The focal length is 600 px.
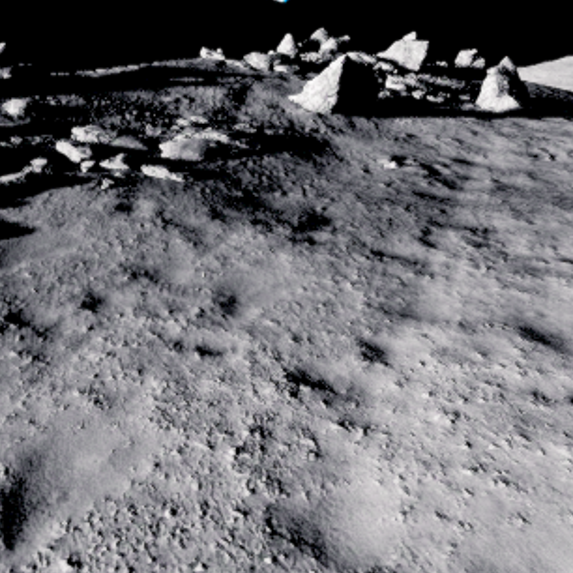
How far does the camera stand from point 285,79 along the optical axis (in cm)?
2675

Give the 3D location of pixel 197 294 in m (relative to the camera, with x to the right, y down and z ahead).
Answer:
(-1.34, 0.12, 8.82)

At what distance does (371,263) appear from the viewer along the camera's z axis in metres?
9.87

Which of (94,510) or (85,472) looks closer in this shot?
(94,510)

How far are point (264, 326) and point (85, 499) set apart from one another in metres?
3.40

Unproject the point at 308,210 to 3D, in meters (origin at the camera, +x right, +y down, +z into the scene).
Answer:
(0.42, -1.58, 12.59)

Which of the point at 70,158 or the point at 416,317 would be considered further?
the point at 70,158

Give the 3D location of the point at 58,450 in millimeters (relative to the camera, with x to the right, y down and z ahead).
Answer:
(-2206, 1581, 5657)

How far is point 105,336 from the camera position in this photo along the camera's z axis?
775 cm

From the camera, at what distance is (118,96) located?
2131 centimetres

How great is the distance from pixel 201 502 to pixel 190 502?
0.10 m

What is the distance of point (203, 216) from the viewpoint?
474 inches

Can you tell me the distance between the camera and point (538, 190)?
13840 mm

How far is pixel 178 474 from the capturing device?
5.30 meters

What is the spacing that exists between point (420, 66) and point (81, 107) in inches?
997

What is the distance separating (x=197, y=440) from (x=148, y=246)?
5544 millimetres

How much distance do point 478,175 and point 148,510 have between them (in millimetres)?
13098

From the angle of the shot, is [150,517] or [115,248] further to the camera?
[115,248]

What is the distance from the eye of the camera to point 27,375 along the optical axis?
22.6 feet

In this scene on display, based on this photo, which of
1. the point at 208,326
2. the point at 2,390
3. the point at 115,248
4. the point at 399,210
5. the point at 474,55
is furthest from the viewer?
the point at 474,55

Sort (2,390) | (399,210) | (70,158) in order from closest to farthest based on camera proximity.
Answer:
(2,390) < (399,210) < (70,158)

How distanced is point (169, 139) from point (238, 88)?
307 inches

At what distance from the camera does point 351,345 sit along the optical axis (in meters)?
7.37
